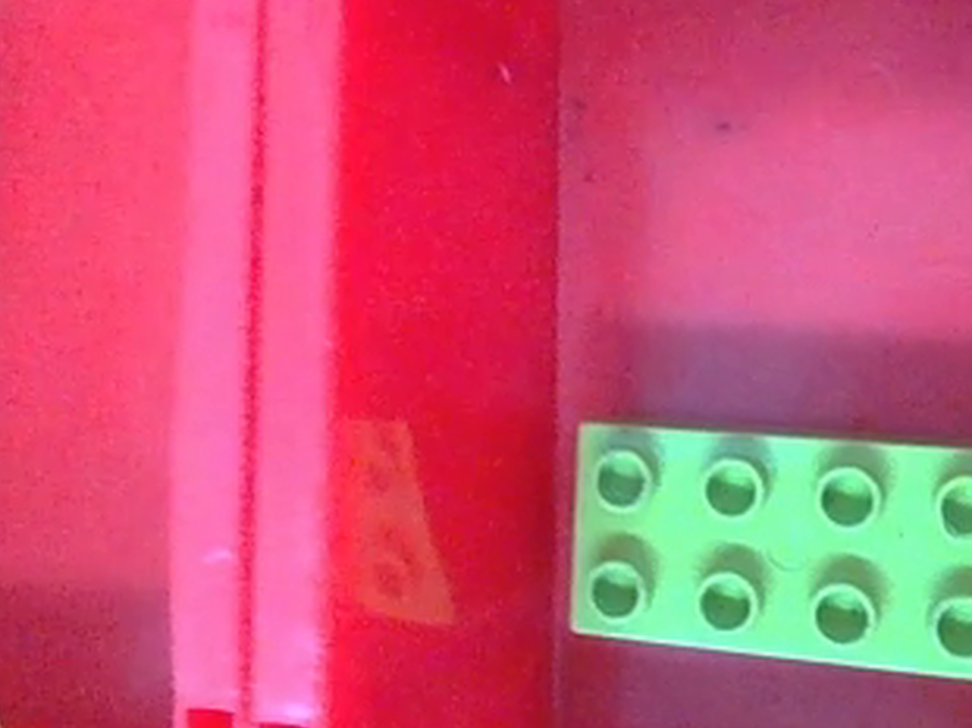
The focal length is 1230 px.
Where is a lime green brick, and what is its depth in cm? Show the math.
Location: (819, 550)
Endpoints: (792, 656), (807, 440)
Size in the image = √((807 − 792)² + (656 − 440)²) = 217 px
Real size ≈ 3.1 cm
Distance from the camera = focal length × real size / size in the image = 1230 × 3.1 / 217 = 17.6 cm
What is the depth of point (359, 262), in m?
0.140
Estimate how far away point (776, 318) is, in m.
0.195
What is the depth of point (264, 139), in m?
0.137
